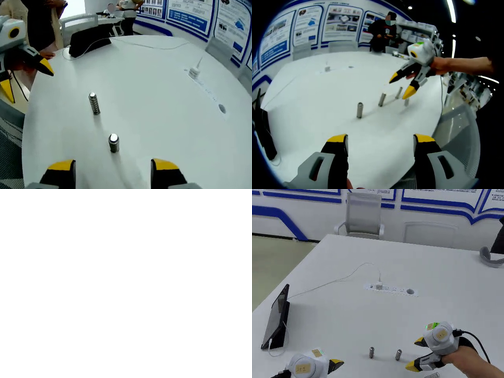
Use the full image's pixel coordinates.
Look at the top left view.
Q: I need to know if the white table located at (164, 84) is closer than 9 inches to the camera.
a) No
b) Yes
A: a) No
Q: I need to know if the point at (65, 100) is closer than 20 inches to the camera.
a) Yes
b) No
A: a) Yes
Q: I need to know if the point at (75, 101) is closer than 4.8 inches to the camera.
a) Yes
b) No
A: b) No
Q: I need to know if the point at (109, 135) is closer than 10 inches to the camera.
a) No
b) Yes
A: b) Yes
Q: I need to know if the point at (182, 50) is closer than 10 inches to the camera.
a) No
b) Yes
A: a) No
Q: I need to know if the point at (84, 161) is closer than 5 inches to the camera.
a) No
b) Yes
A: a) No
